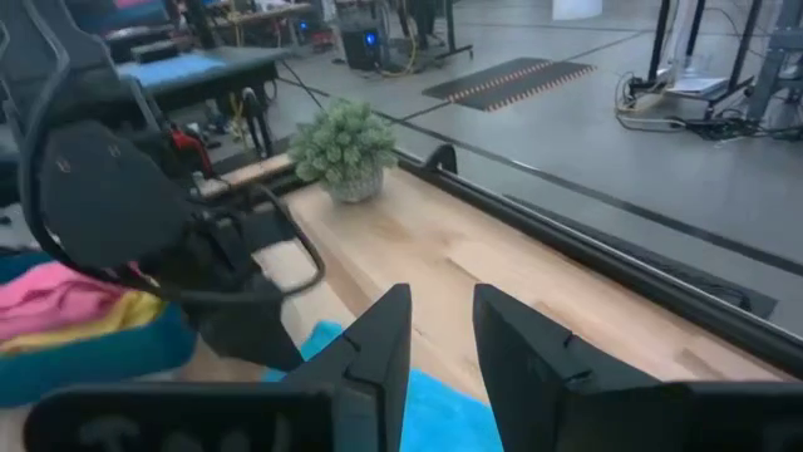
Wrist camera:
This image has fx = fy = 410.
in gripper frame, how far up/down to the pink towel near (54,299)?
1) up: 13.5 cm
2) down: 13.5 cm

2

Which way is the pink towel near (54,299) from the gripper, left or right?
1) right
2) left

2

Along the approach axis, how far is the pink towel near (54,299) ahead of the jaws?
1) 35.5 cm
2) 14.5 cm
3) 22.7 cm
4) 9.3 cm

3

